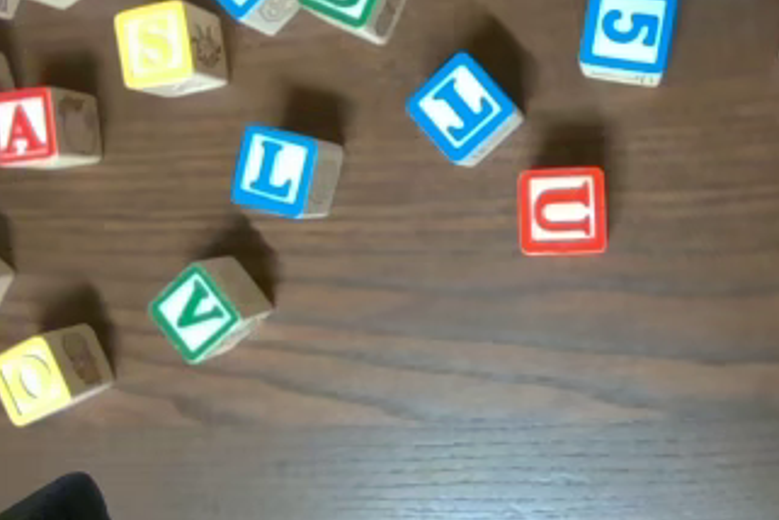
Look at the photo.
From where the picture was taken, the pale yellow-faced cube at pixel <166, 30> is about 30.4 cm away.
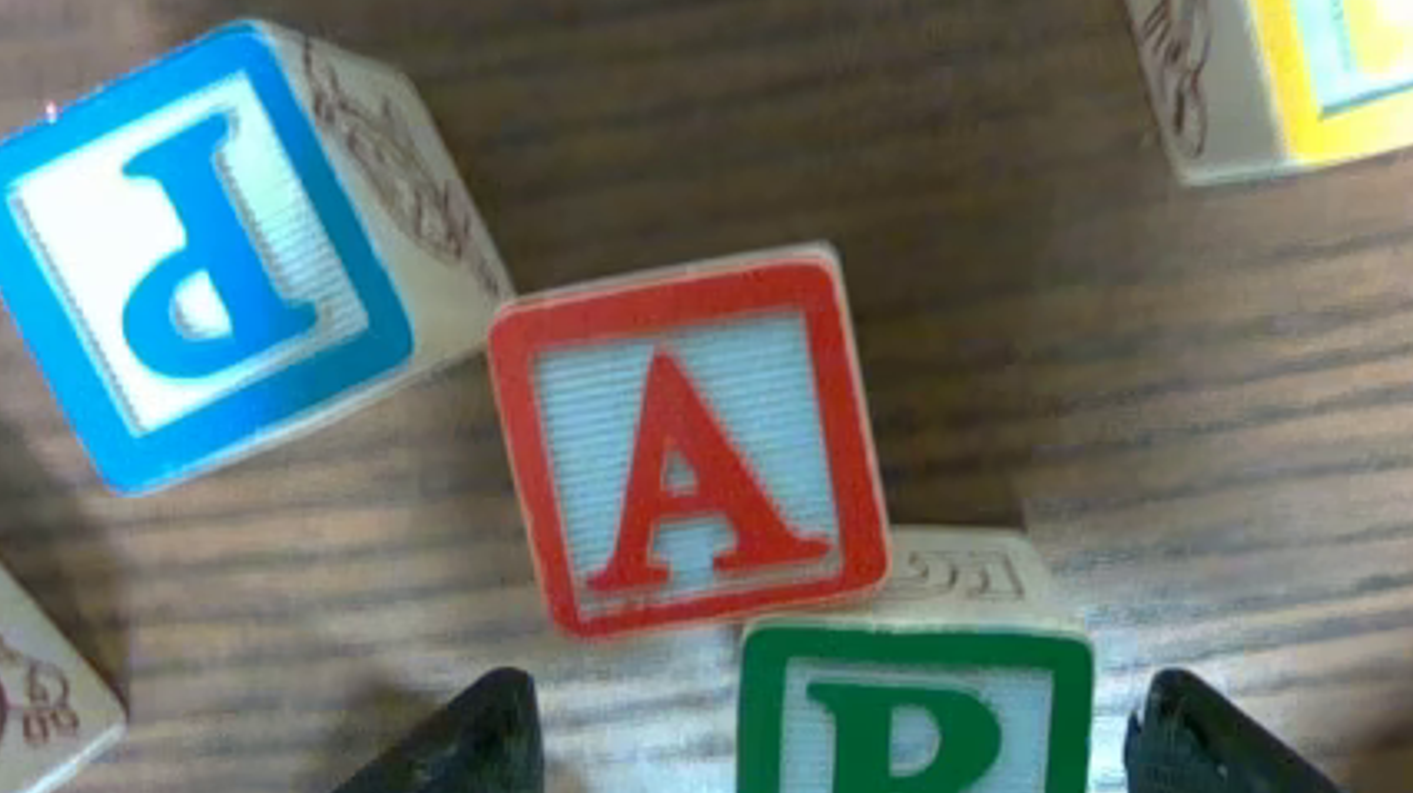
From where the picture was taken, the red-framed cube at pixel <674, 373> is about 8.7 cm away.
